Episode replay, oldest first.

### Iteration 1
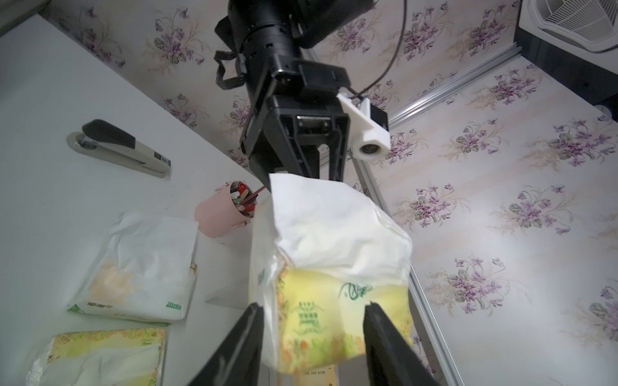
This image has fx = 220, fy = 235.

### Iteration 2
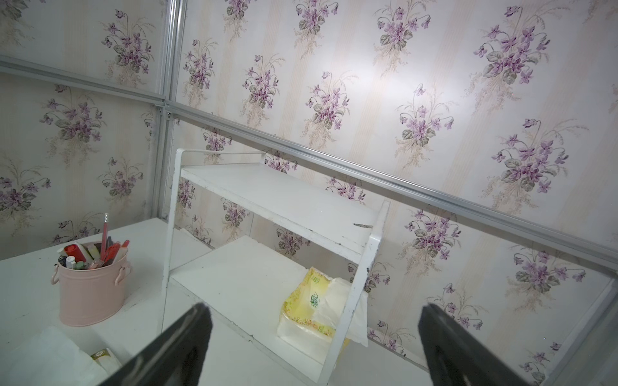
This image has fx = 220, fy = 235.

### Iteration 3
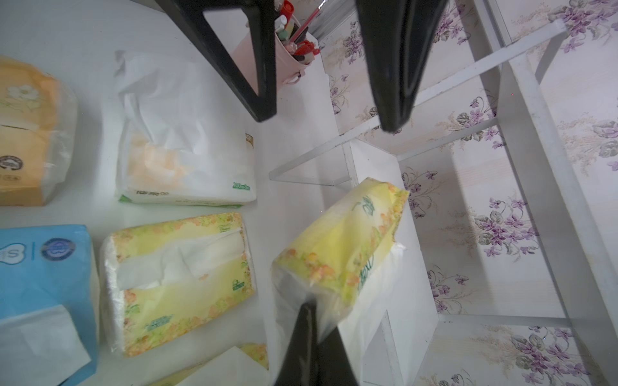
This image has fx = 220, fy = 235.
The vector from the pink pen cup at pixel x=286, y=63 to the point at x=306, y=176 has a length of 20.8 centimeters.
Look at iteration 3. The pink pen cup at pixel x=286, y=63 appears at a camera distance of 33.3 centimeters.
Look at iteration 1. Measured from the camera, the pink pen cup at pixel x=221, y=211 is 48.9 centimeters away.
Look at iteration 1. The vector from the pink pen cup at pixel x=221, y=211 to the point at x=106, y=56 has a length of 44.6 centimeters.
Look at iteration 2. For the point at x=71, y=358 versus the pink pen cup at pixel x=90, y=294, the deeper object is the pink pen cup at pixel x=90, y=294.
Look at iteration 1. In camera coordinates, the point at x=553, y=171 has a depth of 53.1 centimeters.
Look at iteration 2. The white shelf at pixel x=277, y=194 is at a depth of 33.0 centimeters.
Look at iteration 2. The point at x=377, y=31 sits 51.8 centimeters from the camera.
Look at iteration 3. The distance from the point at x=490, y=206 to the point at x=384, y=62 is 54.3 centimeters.
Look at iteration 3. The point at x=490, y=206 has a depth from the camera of 46.5 centimeters.
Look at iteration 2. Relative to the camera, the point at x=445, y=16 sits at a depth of 46.9 centimeters.
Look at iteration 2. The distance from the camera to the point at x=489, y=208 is 46.0 centimeters.
